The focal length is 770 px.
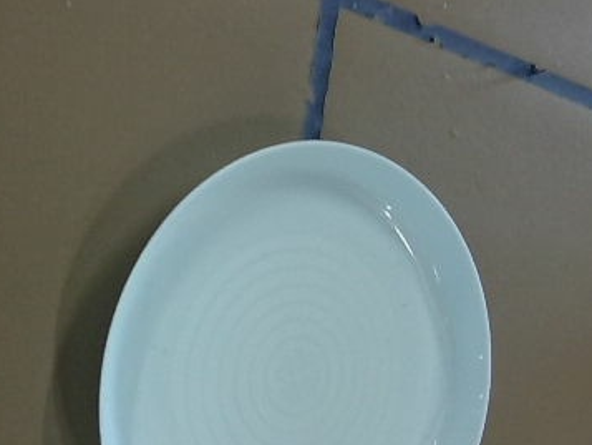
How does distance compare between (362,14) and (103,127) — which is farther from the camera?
(362,14)

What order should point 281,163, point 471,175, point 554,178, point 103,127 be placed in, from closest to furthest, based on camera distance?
1. point 103,127
2. point 281,163
3. point 471,175
4. point 554,178

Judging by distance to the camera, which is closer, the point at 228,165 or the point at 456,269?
the point at 228,165

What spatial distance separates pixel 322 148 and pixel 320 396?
0.104m

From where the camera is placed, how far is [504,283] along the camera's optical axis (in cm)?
39.5

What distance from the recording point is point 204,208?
0.936ft

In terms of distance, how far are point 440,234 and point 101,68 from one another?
0.540 ft

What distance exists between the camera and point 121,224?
0.277 m

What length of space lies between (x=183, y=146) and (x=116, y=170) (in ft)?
0.094

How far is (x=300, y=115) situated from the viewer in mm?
323

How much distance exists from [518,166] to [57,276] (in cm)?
24.2

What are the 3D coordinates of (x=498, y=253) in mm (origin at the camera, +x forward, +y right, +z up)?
(393, 99, -15)

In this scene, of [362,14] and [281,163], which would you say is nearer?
[281,163]

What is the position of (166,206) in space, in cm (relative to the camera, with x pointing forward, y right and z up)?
(28.7, -4.9, 0.6)

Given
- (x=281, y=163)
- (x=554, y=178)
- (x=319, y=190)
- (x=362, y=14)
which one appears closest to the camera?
(x=281, y=163)

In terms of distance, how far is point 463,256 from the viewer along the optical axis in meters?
0.353

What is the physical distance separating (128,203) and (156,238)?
22 mm

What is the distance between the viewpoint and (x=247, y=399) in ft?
1.001

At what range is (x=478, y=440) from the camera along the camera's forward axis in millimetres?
359

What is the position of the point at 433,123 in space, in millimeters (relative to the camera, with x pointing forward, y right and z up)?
(367, 63, 46)

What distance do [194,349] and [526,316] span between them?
0.630ft

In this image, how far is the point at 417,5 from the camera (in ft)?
1.182

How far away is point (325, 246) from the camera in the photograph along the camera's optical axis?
32.7 cm
